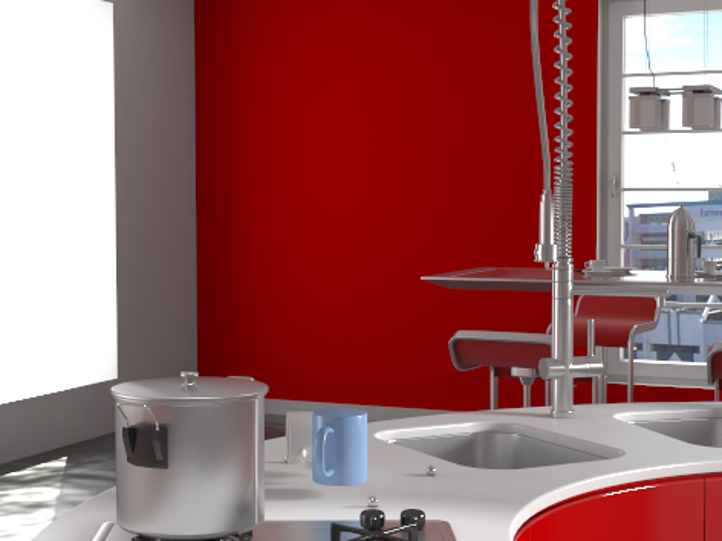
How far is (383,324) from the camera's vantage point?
7.93 m

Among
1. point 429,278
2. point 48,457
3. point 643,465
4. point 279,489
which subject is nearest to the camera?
point 279,489

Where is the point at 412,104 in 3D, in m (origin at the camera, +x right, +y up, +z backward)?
(0.29, 0.95, -7.79)

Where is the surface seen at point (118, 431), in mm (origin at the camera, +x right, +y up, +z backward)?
(-286, -190, -1590)

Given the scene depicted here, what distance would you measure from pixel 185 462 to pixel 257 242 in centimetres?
671

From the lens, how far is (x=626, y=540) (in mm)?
2153

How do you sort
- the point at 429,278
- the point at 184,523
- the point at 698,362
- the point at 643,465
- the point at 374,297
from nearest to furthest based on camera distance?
the point at 184,523, the point at 643,465, the point at 429,278, the point at 698,362, the point at 374,297

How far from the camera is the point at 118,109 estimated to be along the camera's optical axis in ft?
24.8

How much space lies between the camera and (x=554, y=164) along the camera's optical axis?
7.49 meters

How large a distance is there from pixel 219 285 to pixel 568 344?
19.1ft

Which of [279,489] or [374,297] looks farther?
[374,297]

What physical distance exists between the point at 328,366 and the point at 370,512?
20.9ft

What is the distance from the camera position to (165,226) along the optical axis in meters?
8.06

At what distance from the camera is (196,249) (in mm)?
8398

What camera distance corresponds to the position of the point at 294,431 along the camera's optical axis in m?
2.05

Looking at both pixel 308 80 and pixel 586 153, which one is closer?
pixel 586 153

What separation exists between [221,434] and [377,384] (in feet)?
21.1

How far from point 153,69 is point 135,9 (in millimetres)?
374

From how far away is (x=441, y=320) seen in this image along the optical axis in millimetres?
7790

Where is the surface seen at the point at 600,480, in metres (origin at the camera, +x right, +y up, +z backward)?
(0.37, -0.32, -2.11)

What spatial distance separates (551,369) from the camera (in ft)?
8.66

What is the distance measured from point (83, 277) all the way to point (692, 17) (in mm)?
3633

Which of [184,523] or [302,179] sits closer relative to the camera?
[184,523]
